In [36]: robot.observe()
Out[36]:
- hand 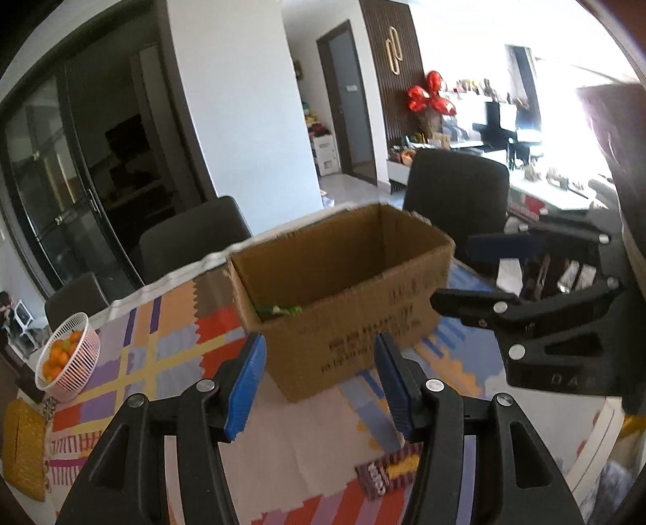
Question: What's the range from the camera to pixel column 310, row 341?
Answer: Approximately 22.8 centimeters.

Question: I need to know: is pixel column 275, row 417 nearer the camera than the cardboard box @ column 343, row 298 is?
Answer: No.

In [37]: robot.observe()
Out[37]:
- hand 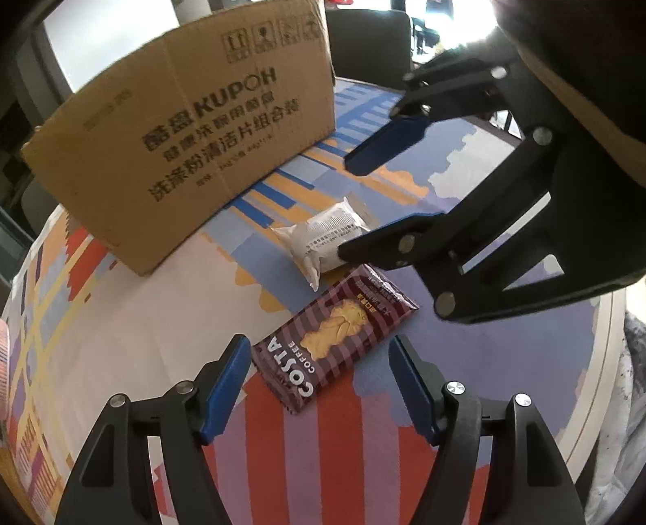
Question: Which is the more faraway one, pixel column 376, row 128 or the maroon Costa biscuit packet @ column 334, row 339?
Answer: Pixel column 376, row 128.

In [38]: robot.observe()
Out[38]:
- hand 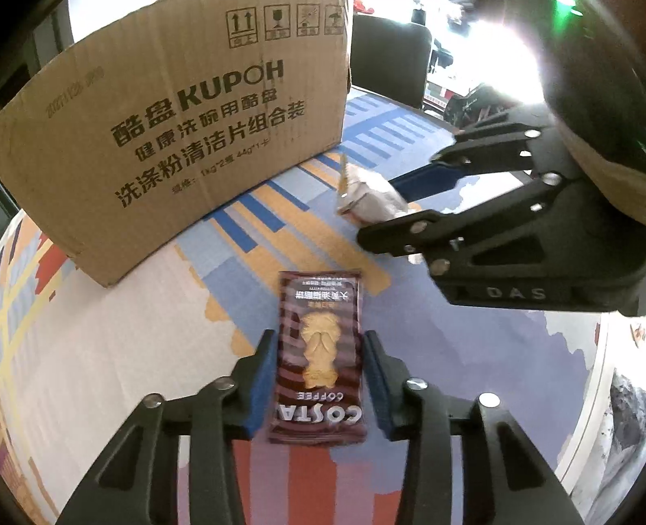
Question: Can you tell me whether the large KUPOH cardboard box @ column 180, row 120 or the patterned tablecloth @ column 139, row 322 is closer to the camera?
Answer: The large KUPOH cardboard box.

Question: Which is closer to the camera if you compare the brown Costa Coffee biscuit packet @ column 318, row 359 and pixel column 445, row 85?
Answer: The brown Costa Coffee biscuit packet @ column 318, row 359.

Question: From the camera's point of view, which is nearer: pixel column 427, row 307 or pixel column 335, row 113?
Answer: Pixel column 427, row 307.

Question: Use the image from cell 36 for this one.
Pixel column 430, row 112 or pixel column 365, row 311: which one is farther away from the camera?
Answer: Pixel column 430, row 112.

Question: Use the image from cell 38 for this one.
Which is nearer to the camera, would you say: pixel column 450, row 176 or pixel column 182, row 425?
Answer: Pixel column 182, row 425.

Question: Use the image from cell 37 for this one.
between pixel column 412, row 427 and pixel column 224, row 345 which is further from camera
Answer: Pixel column 224, row 345.

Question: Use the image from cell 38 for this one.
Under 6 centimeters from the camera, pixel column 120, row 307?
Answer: No.

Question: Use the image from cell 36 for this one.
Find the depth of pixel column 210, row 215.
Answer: Approximately 74.0 centimeters.

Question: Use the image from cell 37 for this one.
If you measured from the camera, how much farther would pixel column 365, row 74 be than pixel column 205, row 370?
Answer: Approximately 49.3 centimeters.

